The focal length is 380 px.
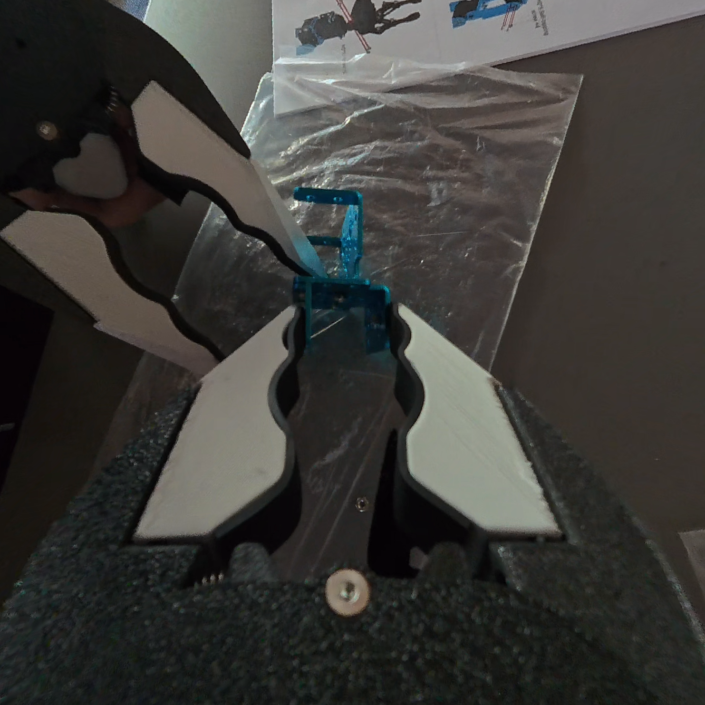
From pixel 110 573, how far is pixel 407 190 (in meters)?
0.20

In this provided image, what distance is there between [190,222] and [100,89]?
9.8 centimetres

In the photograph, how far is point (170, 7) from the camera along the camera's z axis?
0.27 metres

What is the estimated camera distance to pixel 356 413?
181 mm

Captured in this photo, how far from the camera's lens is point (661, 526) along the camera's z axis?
146mm

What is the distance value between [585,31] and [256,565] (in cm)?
28.0

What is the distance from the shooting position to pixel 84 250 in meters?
0.14

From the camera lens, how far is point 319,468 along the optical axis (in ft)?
0.59

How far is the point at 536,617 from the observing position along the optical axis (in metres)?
0.05

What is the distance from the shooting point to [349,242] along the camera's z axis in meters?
0.16

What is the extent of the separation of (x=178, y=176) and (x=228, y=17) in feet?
0.65

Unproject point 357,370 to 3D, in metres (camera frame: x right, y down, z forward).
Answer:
(0.003, 0.008, 0.185)

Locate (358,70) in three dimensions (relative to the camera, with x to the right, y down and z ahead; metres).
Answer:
(0.004, -0.167, 0.224)

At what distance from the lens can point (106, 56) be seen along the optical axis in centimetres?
12.9

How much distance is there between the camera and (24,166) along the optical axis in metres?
0.13

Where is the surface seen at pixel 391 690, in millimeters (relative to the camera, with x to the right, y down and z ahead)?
(4, 38, 44)

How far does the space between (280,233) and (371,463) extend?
0.358ft
